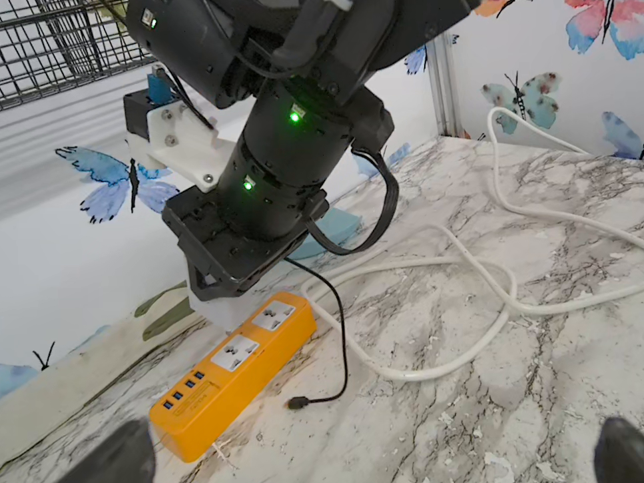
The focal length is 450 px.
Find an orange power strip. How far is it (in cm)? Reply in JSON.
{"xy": [214, 392], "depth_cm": 36.7}
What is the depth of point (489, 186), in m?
0.649
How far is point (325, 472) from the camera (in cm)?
32.3
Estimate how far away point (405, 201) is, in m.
0.661
